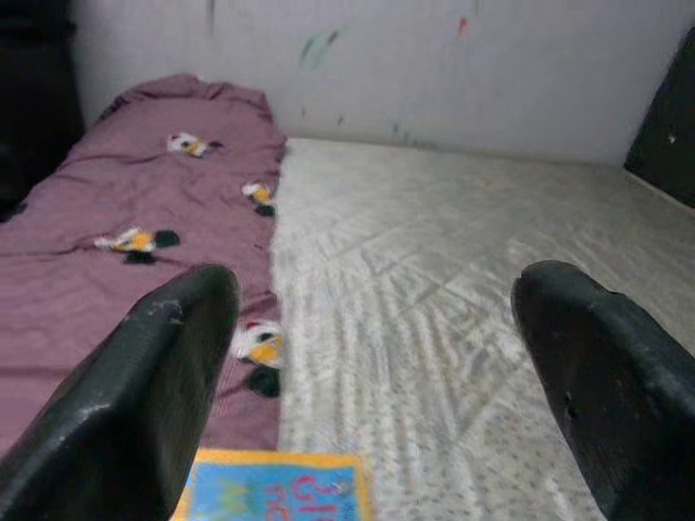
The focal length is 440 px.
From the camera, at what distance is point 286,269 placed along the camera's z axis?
767 mm

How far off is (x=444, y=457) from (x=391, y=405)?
87 millimetres

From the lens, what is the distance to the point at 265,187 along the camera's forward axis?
3.114ft

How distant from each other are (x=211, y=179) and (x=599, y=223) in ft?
3.159

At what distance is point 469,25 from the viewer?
4.210 ft

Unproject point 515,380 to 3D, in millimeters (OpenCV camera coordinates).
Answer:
(230, 167, 614)

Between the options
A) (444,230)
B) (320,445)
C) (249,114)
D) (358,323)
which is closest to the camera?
(320,445)

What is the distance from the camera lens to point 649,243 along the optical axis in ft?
3.484

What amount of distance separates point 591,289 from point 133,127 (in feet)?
3.878

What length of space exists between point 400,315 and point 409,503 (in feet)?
0.989

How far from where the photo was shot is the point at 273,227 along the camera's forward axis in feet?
2.879

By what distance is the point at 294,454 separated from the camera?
44.0 cm

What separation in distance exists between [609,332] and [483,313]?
69.7cm

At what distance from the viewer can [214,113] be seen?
1183 mm

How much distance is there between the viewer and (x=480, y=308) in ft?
2.446

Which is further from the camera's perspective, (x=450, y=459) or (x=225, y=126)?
(x=225, y=126)

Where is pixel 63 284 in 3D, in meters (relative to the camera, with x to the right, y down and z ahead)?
(-0.412, 0.035, 0.633)

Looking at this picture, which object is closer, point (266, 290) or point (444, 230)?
point (266, 290)

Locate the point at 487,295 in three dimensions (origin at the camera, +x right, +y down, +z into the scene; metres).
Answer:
(0.243, 0.062, 0.782)

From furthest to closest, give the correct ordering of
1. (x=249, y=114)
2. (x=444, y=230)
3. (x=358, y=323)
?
1. (x=249, y=114)
2. (x=444, y=230)
3. (x=358, y=323)

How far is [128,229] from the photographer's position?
766 millimetres

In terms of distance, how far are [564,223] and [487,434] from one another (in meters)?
0.743
